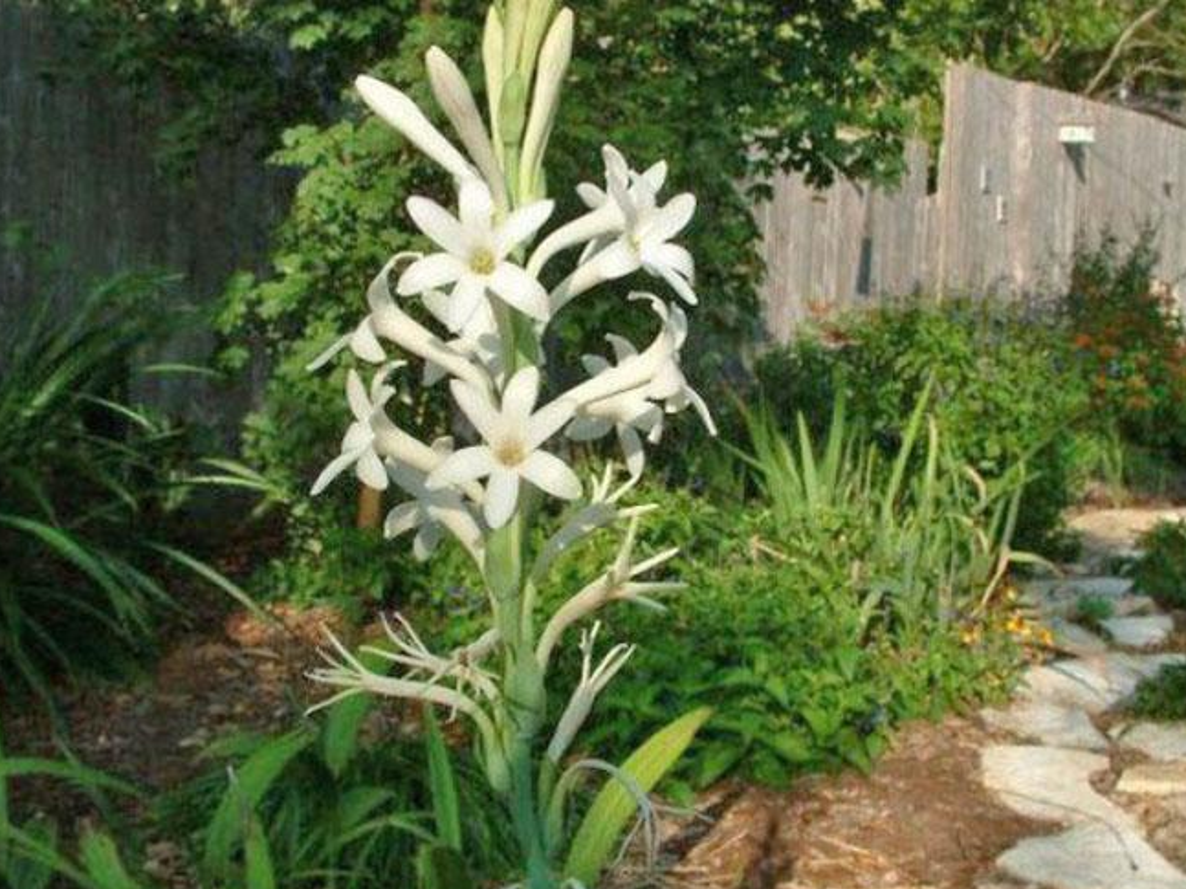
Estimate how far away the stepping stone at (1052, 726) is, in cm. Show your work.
Opposite edges: (979, 713), (1104, 736)
Physical span ≈ 33.5 cm
Span in the image = √((1104 − 979)² + (736 − 713)²) = 127 px
Focal length ≈ 2020 px
Distance from the camera = focal length × physical span ÷ span in the image = 2020 × 33.5 ÷ 127 = 532.8 cm
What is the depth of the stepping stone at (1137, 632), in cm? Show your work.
Opposite edges: (1102, 629), (1173, 624)
Physical span ≈ 22.8 cm
Span in the image = √((1173 − 1102)² + (629 − 624)²) = 71 px
Distance from the camera = focal length × physical span ÷ span in the image = 2020 × 22.8 ÷ 71 = 648.7 cm
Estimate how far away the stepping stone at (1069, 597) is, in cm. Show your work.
Opposite edges: (1019, 599), (1131, 592)
Physical span ≈ 38.4 cm
Span in the image = √((1131 − 1019)² + (599 − 592)²) = 112 px
Distance from the camera = focal length × physical span ÷ span in the image = 2020 × 38.4 ÷ 112 = 692.6 cm
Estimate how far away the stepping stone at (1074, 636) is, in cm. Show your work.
Opposite edges: (1047, 626), (1108, 649)
Physical span ≈ 20.0 cm
Span in the image = √((1108 − 1047)² + (649 − 626)²) = 65 px
Distance from the camera = focal length × physical span ÷ span in the image = 2020 × 20.0 ÷ 65 = 621.5 cm
